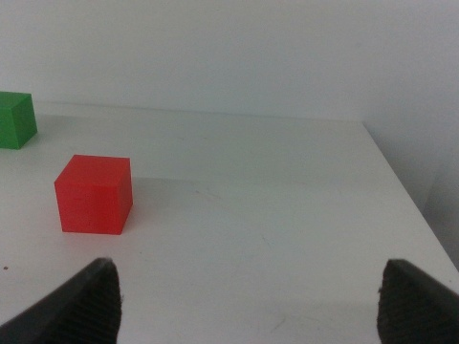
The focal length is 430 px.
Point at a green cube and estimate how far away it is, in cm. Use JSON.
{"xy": [1, 118], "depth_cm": 48.9}
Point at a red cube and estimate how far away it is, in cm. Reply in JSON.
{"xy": [95, 194], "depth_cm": 35.9}
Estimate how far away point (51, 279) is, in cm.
33.2
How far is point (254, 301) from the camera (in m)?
0.33
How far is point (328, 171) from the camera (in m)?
0.52
